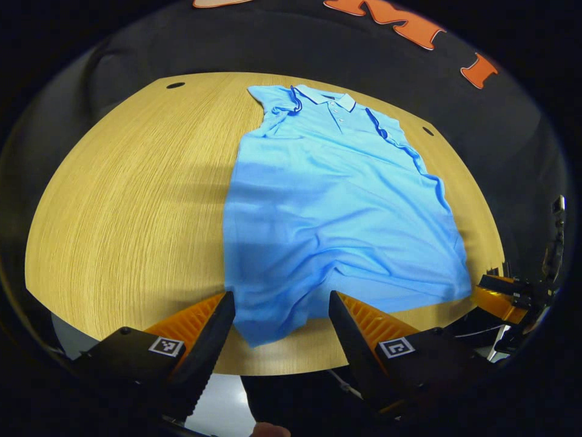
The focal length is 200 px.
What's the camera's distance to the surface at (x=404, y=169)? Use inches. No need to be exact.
12 inches
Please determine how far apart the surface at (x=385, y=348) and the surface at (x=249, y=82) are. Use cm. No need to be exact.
62 centimeters
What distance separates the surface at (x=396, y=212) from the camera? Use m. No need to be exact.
0.25 meters
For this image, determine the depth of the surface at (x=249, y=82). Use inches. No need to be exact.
16 inches
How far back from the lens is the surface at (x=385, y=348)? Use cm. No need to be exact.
6 centimeters
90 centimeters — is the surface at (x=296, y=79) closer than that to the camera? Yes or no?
yes
